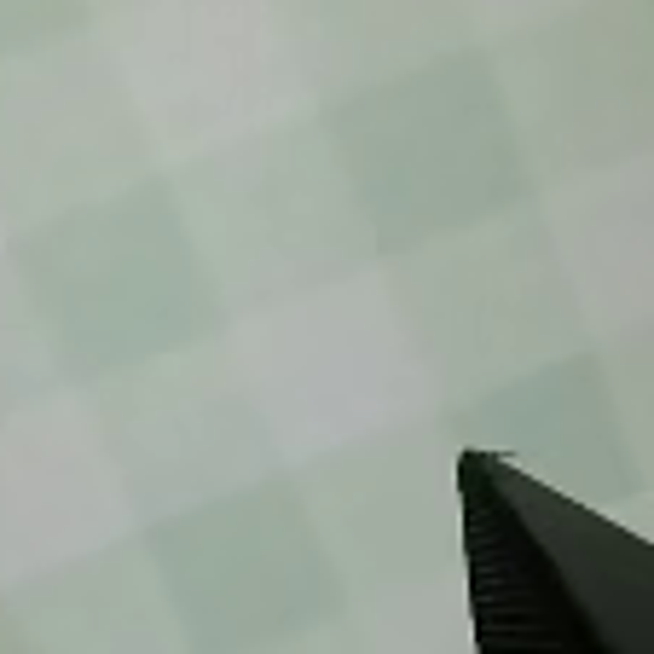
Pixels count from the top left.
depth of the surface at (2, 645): 348 mm
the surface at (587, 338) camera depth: 339 mm
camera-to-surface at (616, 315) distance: 338 mm
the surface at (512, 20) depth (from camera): 319 mm
